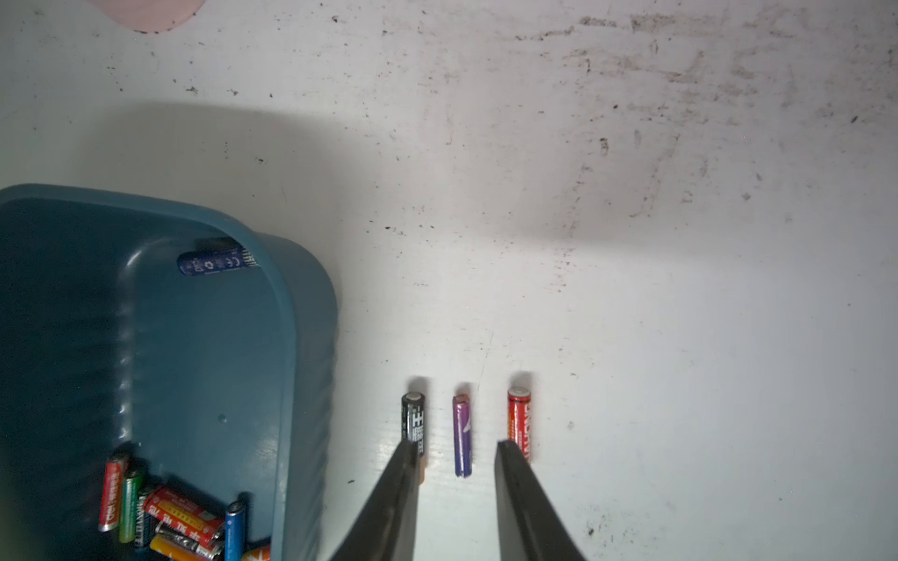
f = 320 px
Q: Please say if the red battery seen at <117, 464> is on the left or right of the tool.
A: It's left for the red battery seen at <117, 464>.
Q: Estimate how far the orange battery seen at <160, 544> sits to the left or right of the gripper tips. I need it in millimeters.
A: It's 185 millimeters to the left.
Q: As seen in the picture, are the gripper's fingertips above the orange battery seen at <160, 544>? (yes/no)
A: Yes.
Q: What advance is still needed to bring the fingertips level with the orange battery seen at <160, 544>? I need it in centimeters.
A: It's 4.4 centimeters.
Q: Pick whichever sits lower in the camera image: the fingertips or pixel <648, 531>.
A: In the camera image, pixel <648, 531> appears lower than the fingertips.
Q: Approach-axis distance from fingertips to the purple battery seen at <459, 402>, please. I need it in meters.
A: Estimated 0.070 meters.
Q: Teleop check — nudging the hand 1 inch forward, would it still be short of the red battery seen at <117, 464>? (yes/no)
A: yes
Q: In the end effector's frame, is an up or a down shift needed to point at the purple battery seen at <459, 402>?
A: Move down.
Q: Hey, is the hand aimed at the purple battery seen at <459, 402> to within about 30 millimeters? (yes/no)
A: no
